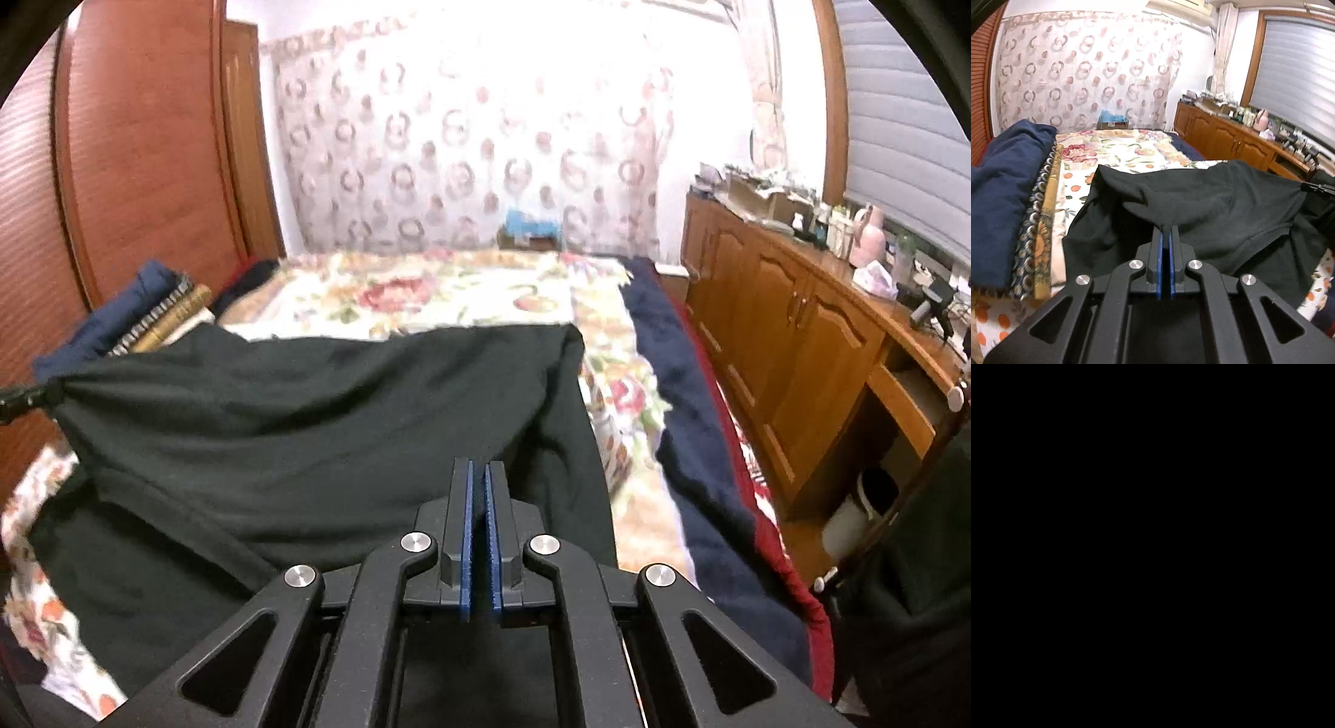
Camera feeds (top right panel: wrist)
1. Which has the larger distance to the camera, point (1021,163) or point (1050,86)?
point (1050,86)
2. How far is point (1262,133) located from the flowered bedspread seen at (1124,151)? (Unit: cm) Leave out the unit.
117.2
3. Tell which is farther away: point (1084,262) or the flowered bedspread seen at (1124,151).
flowered bedspread seen at (1124,151)
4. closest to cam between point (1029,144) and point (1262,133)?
point (1029,144)
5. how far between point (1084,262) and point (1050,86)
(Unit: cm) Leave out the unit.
200.0
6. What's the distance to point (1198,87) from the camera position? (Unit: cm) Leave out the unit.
217.1
